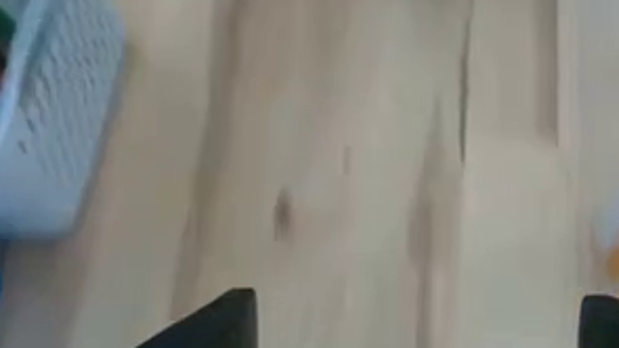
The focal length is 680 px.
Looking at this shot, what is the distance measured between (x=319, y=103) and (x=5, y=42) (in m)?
0.15

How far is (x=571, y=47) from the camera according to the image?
0.33m

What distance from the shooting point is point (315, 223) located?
0.32m

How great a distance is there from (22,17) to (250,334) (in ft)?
0.87

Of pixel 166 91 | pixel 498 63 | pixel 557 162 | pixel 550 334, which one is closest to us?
pixel 550 334

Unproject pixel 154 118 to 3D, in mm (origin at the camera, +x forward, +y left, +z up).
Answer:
(360, 80, 28)

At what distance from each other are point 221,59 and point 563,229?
19.5 cm

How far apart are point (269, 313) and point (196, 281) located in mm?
39

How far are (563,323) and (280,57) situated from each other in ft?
0.63

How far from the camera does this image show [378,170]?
32.5 centimetres

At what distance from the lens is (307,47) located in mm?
361

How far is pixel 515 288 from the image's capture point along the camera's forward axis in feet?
0.95

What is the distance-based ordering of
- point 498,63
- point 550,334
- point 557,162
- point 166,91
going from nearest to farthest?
1. point 550,334
2. point 557,162
3. point 498,63
4. point 166,91

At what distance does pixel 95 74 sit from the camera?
1.123ft

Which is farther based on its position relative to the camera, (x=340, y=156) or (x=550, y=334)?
(x=340, y=156)

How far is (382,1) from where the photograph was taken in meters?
0.36

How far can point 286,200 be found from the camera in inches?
12.89

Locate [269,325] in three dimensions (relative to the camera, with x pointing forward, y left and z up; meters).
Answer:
(0.304, 0.017, -0.068)

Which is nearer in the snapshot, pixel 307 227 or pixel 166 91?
pixel 307 227

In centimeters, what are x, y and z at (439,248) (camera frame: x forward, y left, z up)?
(30.3, -5.9, -3.4)

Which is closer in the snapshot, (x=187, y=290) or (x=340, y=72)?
(x=187, y=290)

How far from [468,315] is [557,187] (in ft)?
0.24

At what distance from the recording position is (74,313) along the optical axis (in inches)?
12.76
